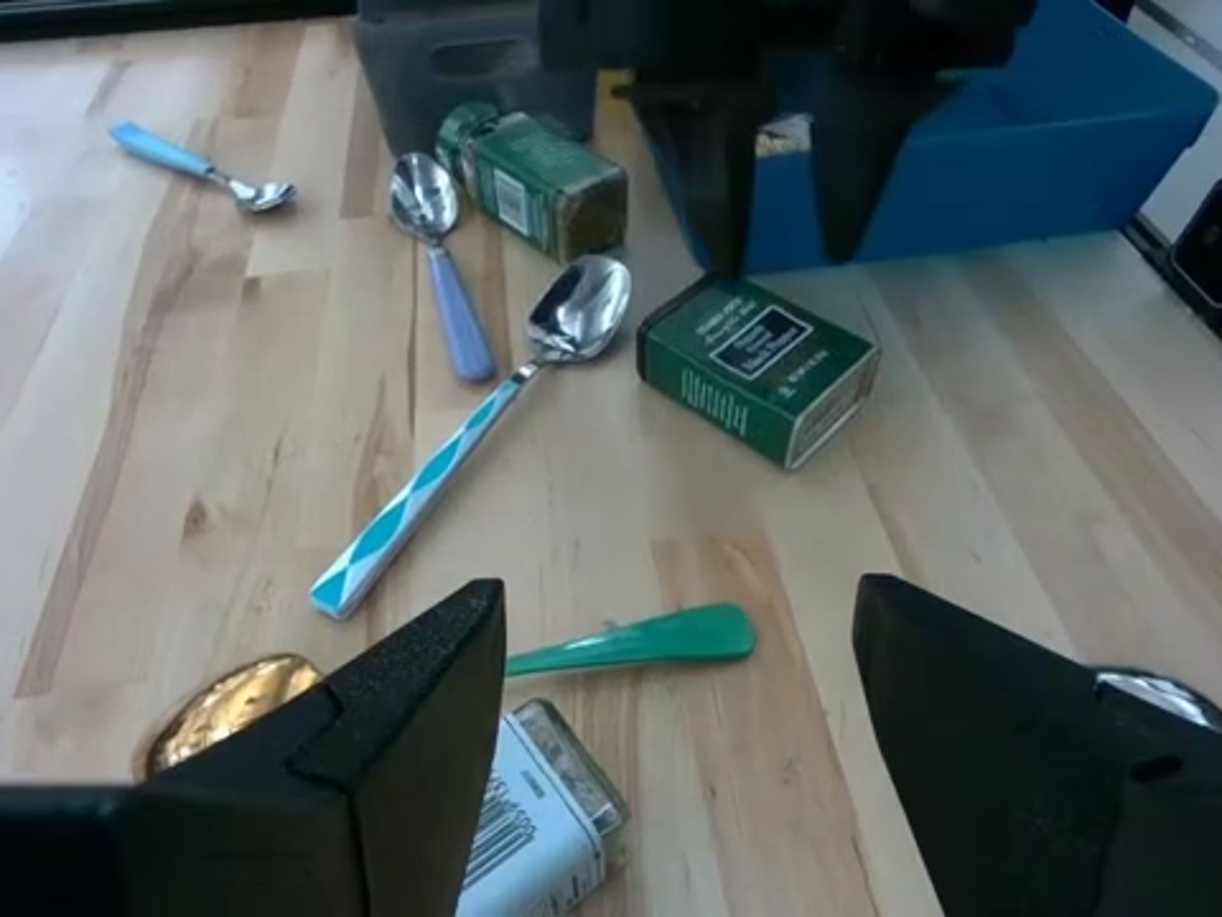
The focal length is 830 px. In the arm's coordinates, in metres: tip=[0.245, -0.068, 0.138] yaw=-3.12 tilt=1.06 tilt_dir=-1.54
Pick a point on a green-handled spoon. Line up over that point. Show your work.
Green-handled spoon: pixel (698, 635)
Where the gripper would land: (655, 901)
Error right in the picture ≈ 0.017 m
Error up in the picture ≈ 0.078 m
Picture right, in the arm's axes = (cos(yaw), sin(yaw)) = (cos(-3.12), sin(-3.12)) = (-1.000, -0.022)
Picture up, in the arm's axes = (-sin(yaw), cos(yaw)) = (0.022, -1.000)
Move = error right · picture right + error up · picture up = 0.017 · (-1.000, -0.022) + 0.078 · (0.022, -1.000) = (-0.015, -0.078) m
New position = tip + move = (0.245, -0.068) + (-0.015, -0.078) = (0.230, -0.146) m
Length of the move = √((-0.015)² + (-0.078)²) = 0.079 m
Already lined up (within 0.02 m)? 0.079 ≥ 0.02, so no
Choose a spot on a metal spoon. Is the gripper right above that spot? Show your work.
Metal spoon: pixel (576, 319)
Where the gripper would land: (655, 901)
Error right in the picture ≈ -0.028 m
Error up in the picture ≈ 0.230 m
Picture right, in the arm's axes = (cos(yaw), sin(yaw)) = (cos(-3.12), sin(-3.12)) = (-1.000, -0.022)
Picture up, in the arm's axes = (-sin(yaw), cos(yaw)) = (0.022, -1.000)
Move = error right · picture right + error up · picture up = -0.028 · (-1.000, -0.022) + 0.230 · (0.022, -1.000) = (0.033, -0.229) m
New position = tip + move = (0.245, -0.068) + (0.033, -0.229) = (0.278, -0.297) m
Length of the move = √(0.033² + (-0.229)²) = 0.231 m
Lined up (within 0.02 m)? 0.231 ≥ 0.02, so no
